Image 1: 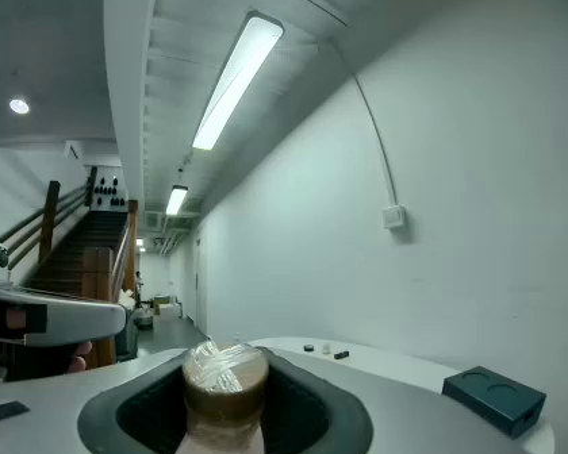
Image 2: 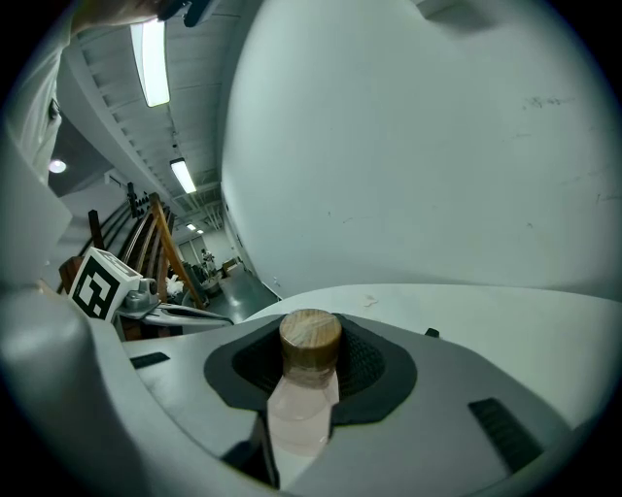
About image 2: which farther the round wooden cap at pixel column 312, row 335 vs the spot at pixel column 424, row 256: The spot at pixel column 424, row 256
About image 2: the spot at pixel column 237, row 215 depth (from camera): 2.2 m
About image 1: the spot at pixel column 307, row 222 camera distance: 1.4 m
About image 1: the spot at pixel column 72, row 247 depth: 2.3 m
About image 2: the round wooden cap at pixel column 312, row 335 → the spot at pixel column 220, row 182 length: 3.6 m
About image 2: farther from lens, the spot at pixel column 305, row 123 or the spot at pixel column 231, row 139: The spot at pixel column 231, row 139
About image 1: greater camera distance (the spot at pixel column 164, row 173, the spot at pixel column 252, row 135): The spot at pixel column 164, row 173
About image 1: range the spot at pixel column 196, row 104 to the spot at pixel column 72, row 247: 3.2 m
